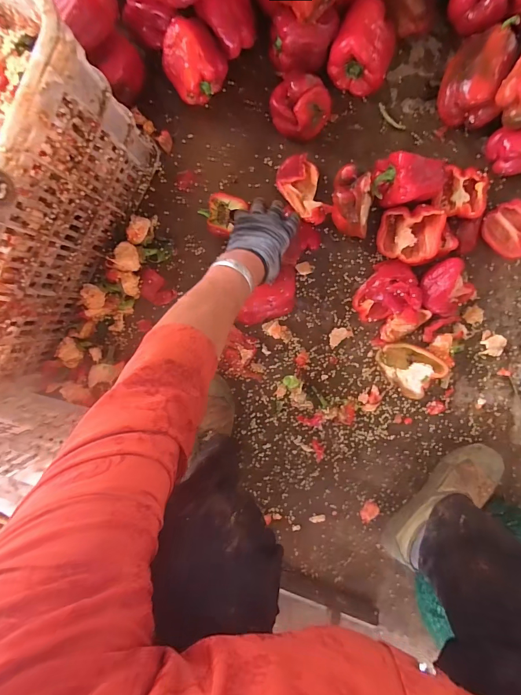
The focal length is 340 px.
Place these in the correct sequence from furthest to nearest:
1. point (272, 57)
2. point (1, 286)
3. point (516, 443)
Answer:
1. point (516, 443)
2. point (272, 57)
3. point (1, 286)

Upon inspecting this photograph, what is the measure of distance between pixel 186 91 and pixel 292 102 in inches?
6.69

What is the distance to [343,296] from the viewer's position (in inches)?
23.87

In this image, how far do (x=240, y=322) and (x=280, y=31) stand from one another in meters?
0.441

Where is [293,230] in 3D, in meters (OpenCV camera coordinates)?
(0.050, -0.177, 0.515)

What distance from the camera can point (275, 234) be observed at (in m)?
0.481

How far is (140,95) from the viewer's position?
0.592 m

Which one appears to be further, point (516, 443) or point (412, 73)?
point (516, 443)

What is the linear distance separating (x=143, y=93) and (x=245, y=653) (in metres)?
0.754

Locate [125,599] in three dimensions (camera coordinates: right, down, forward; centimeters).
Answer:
(-6.1, 11.4, 15.5)

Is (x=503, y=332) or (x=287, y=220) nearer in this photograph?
(x=287, y=220)

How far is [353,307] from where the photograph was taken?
596 mm

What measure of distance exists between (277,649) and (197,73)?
67.5 centimetres

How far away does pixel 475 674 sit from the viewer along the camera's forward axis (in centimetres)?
26.0

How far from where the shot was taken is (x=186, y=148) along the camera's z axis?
602 mm

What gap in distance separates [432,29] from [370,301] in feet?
1.479

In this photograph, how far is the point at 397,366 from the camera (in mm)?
598

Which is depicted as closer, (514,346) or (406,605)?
(514,346)

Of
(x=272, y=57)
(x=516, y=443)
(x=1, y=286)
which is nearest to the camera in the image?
(x=1, y=286)

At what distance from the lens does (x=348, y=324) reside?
61.0 cm

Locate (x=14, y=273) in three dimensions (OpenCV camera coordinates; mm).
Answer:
(-326, -98, 451)

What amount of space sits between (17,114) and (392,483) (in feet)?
2.444

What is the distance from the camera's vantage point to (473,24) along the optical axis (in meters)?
0.508
